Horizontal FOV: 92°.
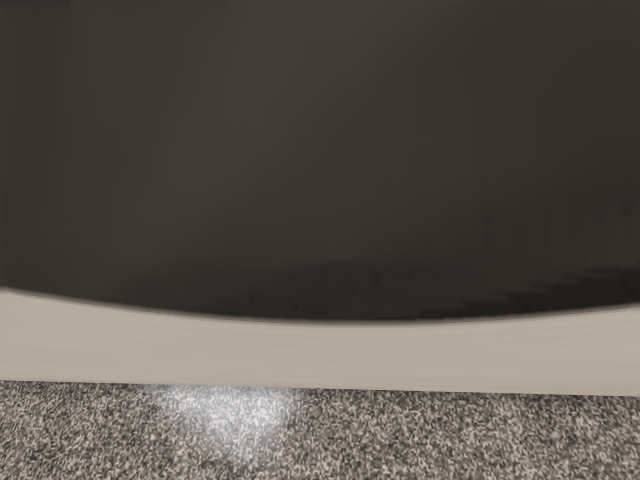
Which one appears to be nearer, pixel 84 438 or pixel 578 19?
pixel 578 19

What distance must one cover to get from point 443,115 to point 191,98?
7.3cm

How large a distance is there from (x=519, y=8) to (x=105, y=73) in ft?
0.33

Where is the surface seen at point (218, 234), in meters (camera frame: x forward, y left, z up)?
(0.166, 0.054, 0.003)

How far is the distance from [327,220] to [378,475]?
74.8cm

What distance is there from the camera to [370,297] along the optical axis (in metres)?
0.27

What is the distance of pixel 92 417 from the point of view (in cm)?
77.1

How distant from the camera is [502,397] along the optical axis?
71.5 cm

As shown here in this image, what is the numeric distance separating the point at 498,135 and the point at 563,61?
2.5cm

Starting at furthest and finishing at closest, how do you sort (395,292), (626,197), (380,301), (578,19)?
(380,301) > (395,292) > (626,197) > (578,19)

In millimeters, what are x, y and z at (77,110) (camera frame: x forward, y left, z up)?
(93, 73, 39)

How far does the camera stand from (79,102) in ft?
0.29

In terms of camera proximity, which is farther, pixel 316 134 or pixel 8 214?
pixel 8 214

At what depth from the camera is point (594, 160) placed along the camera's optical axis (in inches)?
4.21

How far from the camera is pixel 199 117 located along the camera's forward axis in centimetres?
9.4

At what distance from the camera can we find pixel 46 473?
727mm

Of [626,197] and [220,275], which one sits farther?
[220,275]

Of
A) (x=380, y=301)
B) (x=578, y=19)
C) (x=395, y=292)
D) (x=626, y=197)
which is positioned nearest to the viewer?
(x=578, y=19)

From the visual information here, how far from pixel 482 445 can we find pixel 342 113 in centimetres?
84.0

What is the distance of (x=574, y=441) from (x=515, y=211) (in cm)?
83.4

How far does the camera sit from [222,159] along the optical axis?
11.1 centimetres

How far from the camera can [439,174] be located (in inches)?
4.56

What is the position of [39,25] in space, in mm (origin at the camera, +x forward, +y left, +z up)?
(71, 64, 49)
